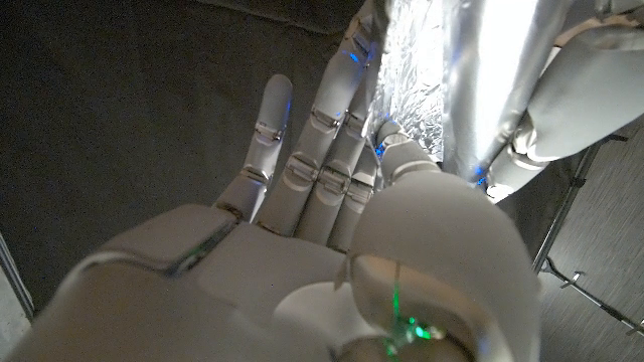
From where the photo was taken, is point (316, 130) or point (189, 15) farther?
point (189, 15)

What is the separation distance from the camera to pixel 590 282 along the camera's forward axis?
134.8 cm

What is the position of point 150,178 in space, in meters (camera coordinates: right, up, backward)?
(-0.396, 0.022, -0.505)

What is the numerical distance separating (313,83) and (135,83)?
354 mm

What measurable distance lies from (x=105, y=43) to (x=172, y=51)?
4.50 inches

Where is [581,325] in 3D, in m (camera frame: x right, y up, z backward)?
(1.576, -0.778, -1.381)

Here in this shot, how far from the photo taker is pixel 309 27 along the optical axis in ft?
1.548

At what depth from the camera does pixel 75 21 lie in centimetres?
40.1

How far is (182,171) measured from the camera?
0.509 metres

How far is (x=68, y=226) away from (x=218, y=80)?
0.482 metres

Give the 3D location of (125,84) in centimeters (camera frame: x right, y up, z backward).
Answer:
(-39.4, 18.9, -43.9)

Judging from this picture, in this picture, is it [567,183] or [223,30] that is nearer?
[223,30]

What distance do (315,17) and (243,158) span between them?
32.1 cm

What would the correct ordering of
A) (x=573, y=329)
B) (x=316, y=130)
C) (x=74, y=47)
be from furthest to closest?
(x=573, y=329), (x=74, y=47), (x=316, y=130)

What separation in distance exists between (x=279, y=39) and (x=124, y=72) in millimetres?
305

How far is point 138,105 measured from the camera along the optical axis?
1.484ft

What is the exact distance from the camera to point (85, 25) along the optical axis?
404mm

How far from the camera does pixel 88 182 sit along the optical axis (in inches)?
19.44

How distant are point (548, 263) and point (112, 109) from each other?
7.538 feet

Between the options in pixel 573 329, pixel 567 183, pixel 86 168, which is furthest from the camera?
pixel 573 329

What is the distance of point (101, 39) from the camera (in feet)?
1.353

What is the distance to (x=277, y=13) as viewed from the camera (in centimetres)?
44.9

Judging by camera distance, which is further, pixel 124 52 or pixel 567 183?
pixel 567 183
